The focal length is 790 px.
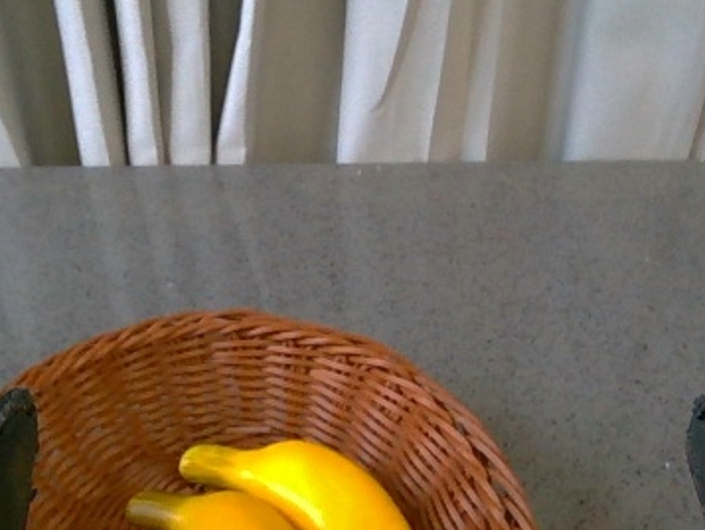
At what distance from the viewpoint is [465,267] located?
0.54m

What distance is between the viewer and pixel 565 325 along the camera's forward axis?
19.31 inches

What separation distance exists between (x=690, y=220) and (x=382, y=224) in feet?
0.74

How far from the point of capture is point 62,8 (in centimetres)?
56.6

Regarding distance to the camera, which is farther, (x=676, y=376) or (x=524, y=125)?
(x=524, y=125)

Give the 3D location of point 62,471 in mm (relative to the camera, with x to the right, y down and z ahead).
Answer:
(-131, 93, 349)

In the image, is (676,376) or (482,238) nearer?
(676,376)

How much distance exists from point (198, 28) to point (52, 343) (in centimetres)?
25.9

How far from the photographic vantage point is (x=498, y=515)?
29.1 centimetres

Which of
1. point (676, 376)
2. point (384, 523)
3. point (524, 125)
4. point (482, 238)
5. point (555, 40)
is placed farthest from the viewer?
point (524, 125)

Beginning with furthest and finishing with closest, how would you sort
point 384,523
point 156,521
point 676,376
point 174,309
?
point 174,309 > point 676,376 > point 156,521 > point 384,523

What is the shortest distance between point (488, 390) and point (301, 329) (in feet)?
0.41

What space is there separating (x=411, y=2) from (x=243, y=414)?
320mm

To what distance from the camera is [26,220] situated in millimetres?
580

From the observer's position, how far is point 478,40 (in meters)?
0.60

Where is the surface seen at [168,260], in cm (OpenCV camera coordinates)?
(-12.8, -0.4, 54.1)

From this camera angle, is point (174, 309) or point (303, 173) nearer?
point (174, 309)

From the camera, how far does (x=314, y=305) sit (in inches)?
19.75

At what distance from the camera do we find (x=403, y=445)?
34.9 centimetres

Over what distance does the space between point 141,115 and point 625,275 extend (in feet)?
1.25

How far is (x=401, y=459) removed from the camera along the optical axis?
349 mm

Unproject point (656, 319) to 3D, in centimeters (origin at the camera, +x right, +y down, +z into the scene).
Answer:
(18.7, 3.3, 49.8)

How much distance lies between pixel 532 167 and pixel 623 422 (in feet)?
0.95
